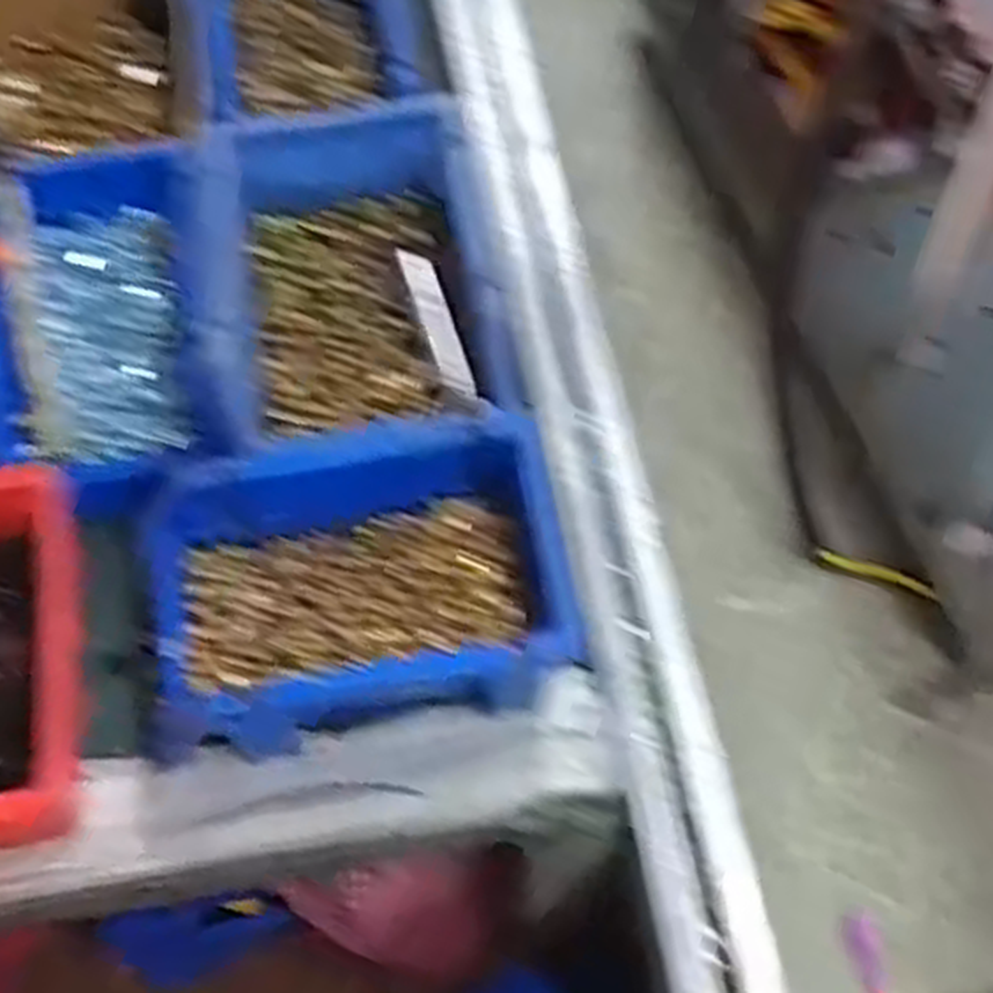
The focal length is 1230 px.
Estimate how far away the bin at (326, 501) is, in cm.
49.0
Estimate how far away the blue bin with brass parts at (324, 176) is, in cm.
55.5
